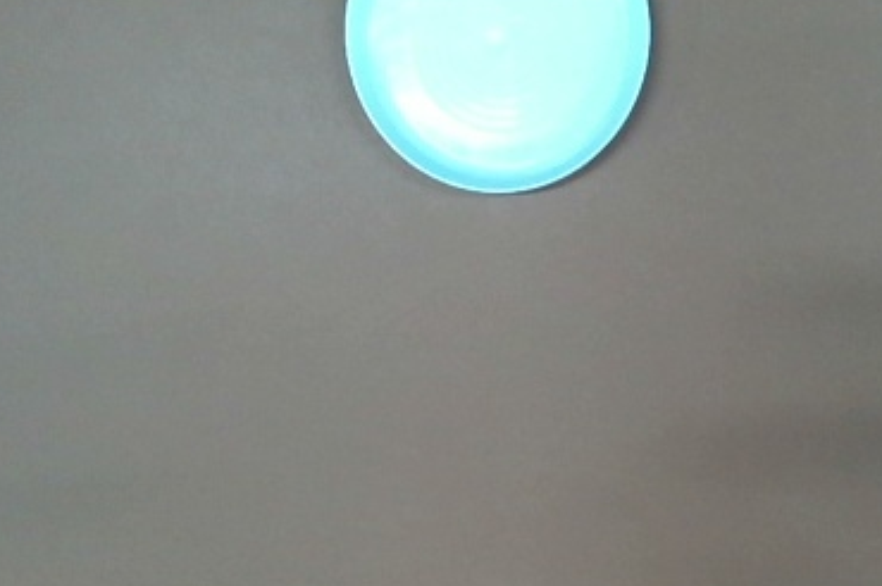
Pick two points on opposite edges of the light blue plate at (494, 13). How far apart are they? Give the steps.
Actual size ≈ 18.4 cm
Edges: (346, 30), (649, 30)
Size in pixels = 649 - 346 = 303 px
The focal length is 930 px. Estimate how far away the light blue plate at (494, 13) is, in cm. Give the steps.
Depth = focal length * actual size / size in pixels = 930 * 18.4 / 303 = 56.5 cm
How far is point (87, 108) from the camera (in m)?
0.594
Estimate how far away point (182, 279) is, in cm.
61.6
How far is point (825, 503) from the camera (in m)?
0.630
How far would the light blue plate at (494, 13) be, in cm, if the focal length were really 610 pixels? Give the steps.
Depth = focal length * actual size / size in pixels = 610 * 18.4 / 303 = 37.0 cm
